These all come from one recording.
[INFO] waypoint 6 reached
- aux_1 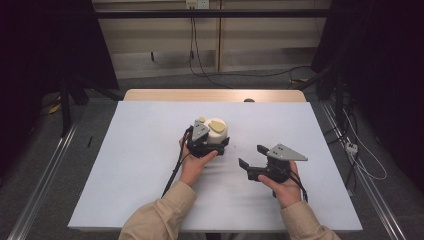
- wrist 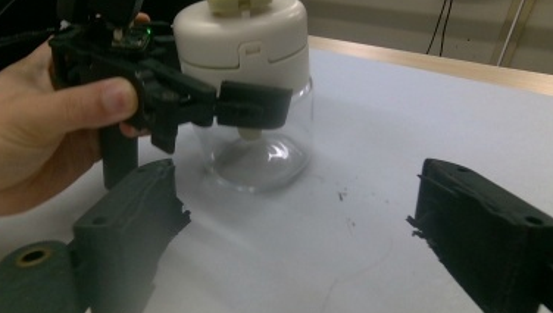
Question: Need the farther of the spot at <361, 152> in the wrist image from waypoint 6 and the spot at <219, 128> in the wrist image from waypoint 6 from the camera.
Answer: The spot at <361, 152> in the wrist image from waypoint 6.

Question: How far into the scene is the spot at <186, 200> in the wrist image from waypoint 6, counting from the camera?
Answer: About 22.3 cm.

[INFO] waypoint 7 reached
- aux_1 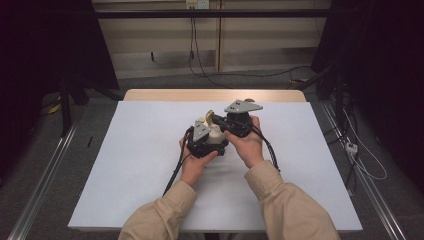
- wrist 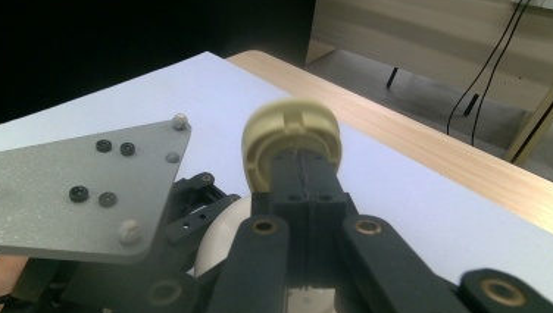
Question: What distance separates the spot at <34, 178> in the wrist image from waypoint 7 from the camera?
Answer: About 8.1 cm.

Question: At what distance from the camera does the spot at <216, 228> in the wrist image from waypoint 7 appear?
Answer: About 13.1 cm.

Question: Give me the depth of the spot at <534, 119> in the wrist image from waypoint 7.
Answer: About 119.3 cm.

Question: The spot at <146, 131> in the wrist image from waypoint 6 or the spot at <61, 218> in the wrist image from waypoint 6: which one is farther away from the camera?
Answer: The spot at <61, 218> in the wrist image from waypoint 6.

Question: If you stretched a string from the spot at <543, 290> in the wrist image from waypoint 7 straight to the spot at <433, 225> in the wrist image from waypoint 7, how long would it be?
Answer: About 8.0 cm.

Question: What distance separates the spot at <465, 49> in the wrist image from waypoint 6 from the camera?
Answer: About 127.5 cm.

